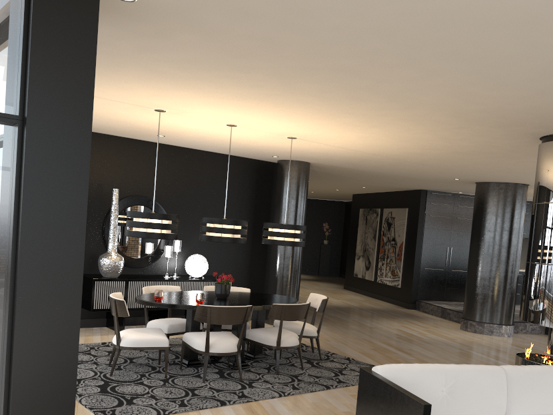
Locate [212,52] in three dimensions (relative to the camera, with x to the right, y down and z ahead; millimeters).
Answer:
(-420, -1005, 3942)

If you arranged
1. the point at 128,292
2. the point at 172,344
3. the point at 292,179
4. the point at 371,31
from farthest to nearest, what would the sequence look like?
the point at 292,179 > the point at 128,292 > the point at 172,344 > the point at 371,31

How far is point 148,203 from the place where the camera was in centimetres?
872

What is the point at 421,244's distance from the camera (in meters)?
13.4

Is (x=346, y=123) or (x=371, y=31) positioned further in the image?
(x=346, y=123)

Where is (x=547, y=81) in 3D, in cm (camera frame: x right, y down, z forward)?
(179, -82, 401)

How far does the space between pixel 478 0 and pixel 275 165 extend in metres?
7.52

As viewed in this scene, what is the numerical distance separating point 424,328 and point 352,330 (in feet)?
5.49

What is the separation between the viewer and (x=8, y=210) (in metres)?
2.75

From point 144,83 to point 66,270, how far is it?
258 cm

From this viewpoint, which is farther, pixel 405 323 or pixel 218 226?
pixel 405 323

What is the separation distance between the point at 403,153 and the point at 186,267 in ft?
11.5

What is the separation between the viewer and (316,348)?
26.0 ft

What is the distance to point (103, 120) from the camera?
712 centimetres

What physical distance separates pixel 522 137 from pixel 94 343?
5403mm

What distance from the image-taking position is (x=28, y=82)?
8.83 feet

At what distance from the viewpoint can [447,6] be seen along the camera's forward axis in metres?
2.89

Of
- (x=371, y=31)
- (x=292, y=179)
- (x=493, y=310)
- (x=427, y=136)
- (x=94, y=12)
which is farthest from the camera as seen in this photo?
(x=493, y=310)

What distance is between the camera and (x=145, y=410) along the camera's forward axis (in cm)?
477

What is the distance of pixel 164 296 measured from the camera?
6406mm

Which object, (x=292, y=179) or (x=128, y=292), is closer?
(x=128, y=292)

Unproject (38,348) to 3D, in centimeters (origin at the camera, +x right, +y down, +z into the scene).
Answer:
(-113, 66, 271)

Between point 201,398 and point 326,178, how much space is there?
25.7 ft
